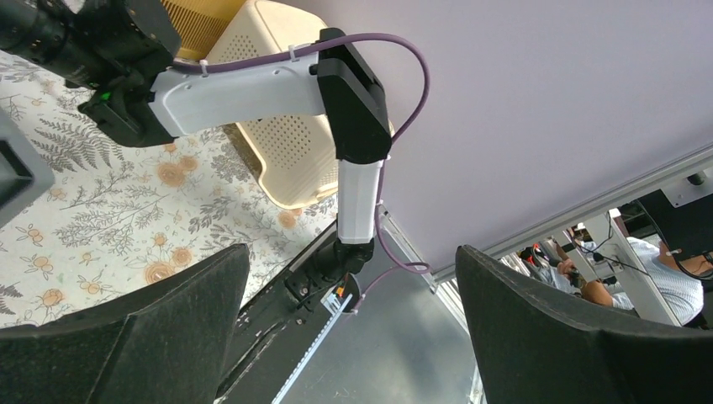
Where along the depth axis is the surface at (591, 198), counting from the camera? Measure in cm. 74.8cm
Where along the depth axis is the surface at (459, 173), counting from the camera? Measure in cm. 84.4cm
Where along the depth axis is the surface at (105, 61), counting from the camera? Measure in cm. 33.6cm
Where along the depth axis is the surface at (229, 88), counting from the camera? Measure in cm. 35.9cm
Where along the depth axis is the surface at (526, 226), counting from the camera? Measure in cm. 83.0cm
